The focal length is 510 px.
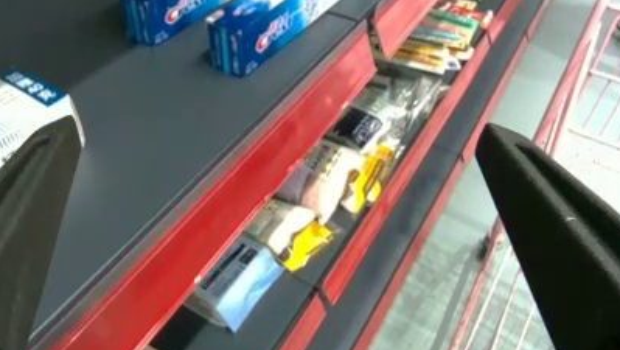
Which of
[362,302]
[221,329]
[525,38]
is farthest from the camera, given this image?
[525,38]

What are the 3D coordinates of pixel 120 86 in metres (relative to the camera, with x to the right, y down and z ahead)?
(-0.142, -0.066, 0.368)

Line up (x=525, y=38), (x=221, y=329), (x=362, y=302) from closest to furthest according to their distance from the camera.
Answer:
(x=221, y=329) → (x=362, y=302) → (x=525, y=38)

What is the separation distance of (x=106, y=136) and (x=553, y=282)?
29.0 centimetres

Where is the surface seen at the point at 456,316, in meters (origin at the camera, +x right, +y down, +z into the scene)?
(0.357, 0.352, 1.345)

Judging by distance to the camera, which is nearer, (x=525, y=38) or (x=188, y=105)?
(x=188, y=105)

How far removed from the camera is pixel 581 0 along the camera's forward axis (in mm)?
2536

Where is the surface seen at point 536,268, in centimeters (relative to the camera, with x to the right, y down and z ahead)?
(4.5, 1.9, 11.1)

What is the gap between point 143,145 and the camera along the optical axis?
0.32m

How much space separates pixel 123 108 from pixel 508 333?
1.22 metres

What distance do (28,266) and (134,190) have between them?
205 mm

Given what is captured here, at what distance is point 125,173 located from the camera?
0.988ft

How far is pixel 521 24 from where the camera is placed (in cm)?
204.3

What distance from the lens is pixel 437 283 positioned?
4.594 feet

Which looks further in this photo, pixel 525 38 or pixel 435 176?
pixel 525 38

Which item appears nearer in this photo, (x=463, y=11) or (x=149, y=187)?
(x=149, y=187)

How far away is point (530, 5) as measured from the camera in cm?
213.7

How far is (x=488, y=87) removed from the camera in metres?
1.80

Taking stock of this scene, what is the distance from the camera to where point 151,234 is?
27.1 cm

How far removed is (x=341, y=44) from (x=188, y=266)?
230mm

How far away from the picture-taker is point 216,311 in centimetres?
67.5

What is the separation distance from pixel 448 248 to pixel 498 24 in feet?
2.00

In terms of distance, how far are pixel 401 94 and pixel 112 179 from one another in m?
0.79
